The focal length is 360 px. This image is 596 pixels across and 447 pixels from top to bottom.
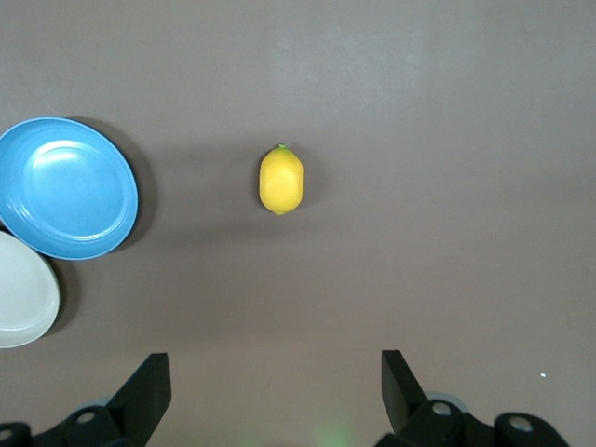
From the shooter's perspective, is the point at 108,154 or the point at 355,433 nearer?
the point at 108,154

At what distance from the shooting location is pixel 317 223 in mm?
535

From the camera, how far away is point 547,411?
65.5 centimetres

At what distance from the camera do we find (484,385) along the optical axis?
2.075 ft

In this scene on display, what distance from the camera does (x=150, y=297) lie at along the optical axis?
564 millimetres

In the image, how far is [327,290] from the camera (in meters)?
0.567

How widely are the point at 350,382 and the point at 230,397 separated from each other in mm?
211

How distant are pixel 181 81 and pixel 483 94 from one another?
406 millimetres

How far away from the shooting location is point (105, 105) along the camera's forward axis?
47.7 centimetres

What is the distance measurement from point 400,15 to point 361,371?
1.779 feet

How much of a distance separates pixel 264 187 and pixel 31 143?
1.049 ft

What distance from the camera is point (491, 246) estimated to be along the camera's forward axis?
1.811 feet

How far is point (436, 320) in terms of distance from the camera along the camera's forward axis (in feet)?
1.933

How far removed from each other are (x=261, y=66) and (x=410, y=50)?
0.641 ft

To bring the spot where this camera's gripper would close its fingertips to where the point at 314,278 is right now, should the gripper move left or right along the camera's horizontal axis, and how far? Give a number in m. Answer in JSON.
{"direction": "right", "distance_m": 0.033}

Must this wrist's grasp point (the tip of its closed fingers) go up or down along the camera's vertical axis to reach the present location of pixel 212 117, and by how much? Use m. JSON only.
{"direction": "up", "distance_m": 0.205}

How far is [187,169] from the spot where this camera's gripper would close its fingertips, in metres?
0.397

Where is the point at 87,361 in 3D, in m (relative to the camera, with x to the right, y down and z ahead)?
(-0.356, 0.229, 0.597)

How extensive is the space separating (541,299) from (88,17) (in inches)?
30.46

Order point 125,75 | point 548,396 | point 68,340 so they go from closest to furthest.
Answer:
point 125,75 < point 68,340 < point 548,396

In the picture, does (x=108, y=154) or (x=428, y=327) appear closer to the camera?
(x=108, y=154)

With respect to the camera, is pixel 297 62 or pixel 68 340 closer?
pixel 297 62

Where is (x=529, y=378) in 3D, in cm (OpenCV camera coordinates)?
(40.5, 27.2, 63.1)

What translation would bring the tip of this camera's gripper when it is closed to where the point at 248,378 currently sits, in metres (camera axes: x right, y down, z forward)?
(-0.078, 0.203, 0.450)

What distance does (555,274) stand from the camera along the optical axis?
0.569 m

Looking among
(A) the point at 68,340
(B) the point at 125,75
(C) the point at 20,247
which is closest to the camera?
(B) the point at 125,75

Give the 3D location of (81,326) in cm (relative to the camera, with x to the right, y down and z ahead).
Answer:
(-35.3, 16.4, 57.6)
